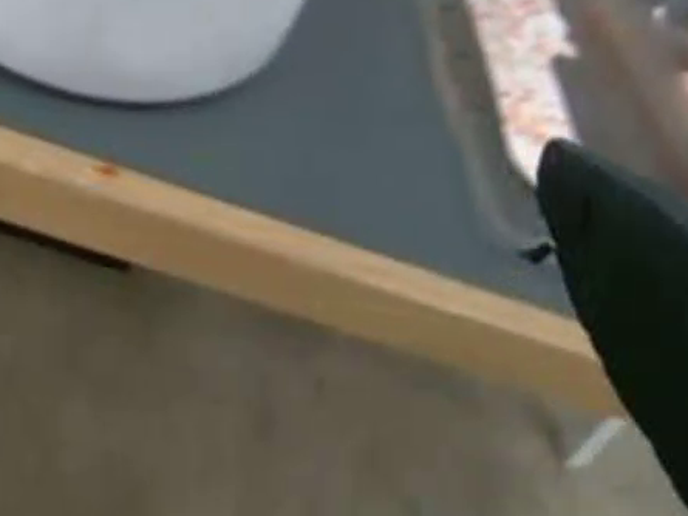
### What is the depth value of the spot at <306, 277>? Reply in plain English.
Measured from the camera, the spot at <306, 277> is 10.9 in away.

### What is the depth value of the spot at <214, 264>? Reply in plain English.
Measured from the camera, the spot at <214, 264> is 10.6 in away.

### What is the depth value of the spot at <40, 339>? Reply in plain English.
Measured from the camera, the spot at <40, 339> is 44.1 in away.

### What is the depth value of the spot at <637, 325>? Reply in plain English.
Measured from the camera, the spot at <637, 325> is 4.3 in away.

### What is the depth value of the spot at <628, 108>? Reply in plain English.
Measured from the camera, the spot at <628, 108> is 15.5 in away.

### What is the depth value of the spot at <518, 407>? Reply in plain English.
Measured from the camera, the spot at <518, 407> is 58.1 in away.

